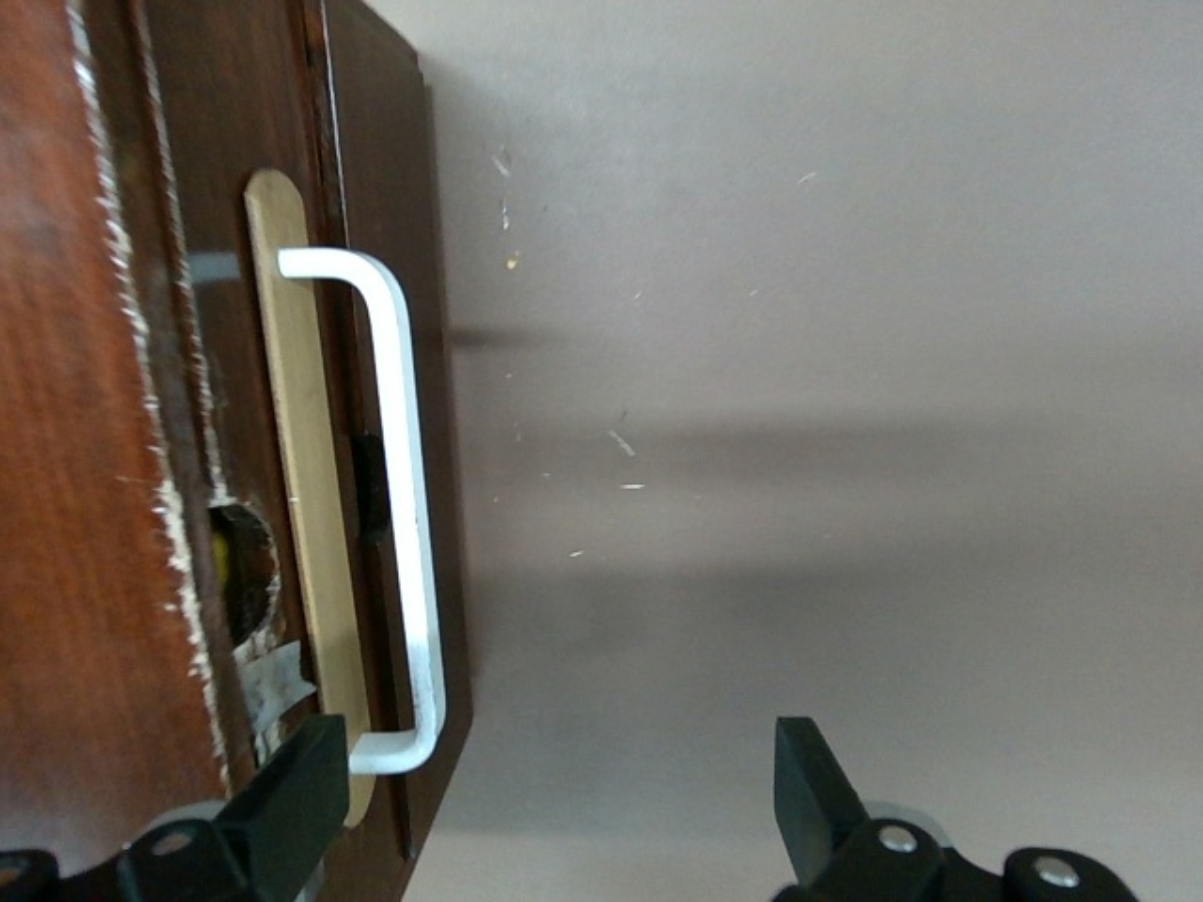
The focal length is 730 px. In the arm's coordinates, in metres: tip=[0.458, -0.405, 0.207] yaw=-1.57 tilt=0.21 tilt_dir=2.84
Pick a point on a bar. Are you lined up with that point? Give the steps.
Bar: pixel (406, 545)
Spot straight below the gripper: (613, 461)
Gap right in the picture ≈ -0.054 m
Gap up in the picture ≈ 0.020 m, ignoring height (the point only appears below the landing spot because of the viewpoint)
Picture right, in the arm's axes = (cos(yaw), sin(yaw)) = (cos(-1.57), sin(-1.57)) = (0.001, -1.000)
Picture up, in the arm's axes = (-sin(yaw), cos(yaw)) = (1.000, 0.001)
Move = gap right * picture right + gap up * picture up = -0.054 * (0.001, -1.000) + 0.020 * (1.000, 0.001) = (0.020, 0.054) m
New position = tip + move = (0.458, -0.405) + (0.020, 0.054) = (0.478, -0.351) m
Length of the move = sqrt(0.020^2 + 0.054^2) = 0.058 m
Lined up (within 0.02 m)? 0.058 >= 0.02, so no
